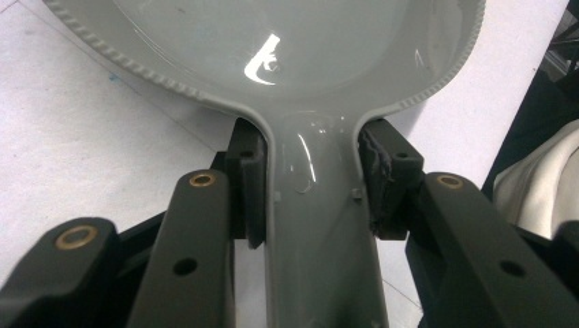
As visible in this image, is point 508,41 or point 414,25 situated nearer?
point 414,25

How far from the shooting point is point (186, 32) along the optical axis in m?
0.109

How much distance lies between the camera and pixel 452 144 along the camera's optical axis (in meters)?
0.144

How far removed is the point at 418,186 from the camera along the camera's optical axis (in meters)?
0.077

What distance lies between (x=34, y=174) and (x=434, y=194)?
0.408 ft

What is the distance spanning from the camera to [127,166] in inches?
4.24

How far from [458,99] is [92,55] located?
0.544ft

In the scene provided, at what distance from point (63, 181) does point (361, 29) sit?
0.430ft

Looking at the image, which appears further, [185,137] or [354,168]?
[185,137]

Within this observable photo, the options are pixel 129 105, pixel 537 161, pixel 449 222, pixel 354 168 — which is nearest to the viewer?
pixel 449 222

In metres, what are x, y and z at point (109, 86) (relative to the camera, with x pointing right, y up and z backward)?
(-0.068, 0.029, -0.112)

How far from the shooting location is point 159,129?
0.372 feet

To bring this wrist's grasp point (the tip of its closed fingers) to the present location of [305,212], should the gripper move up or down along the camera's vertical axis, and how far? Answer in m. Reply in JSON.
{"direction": "down", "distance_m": 0.018}

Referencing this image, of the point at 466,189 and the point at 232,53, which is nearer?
the point at 466,189

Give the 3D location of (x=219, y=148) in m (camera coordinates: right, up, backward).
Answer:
(-0.028, 0.006, -0.118)

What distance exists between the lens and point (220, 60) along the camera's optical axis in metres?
0.111

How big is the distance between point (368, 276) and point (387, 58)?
0.302 ft

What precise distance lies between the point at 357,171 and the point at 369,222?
0.015 m

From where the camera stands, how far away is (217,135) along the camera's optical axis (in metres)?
0.119

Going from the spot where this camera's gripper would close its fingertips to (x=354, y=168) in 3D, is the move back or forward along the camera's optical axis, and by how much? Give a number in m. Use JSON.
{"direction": "back", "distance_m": 0.019}

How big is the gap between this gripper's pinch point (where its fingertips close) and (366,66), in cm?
5.0

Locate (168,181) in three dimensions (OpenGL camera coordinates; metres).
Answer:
(-0.045, -0.006, -0.110)

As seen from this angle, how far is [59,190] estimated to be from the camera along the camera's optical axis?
0.330 feet

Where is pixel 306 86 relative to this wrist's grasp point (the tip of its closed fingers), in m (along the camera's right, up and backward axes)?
(0.002, 0.026, -0.010)

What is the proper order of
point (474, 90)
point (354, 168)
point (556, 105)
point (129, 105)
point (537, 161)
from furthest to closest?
point (556, 105) → point (537, 161) → point (474, 90) → point (129, 105) → point (354, 168)

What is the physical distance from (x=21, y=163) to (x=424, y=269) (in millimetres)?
129

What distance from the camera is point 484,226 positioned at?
6.0 cm
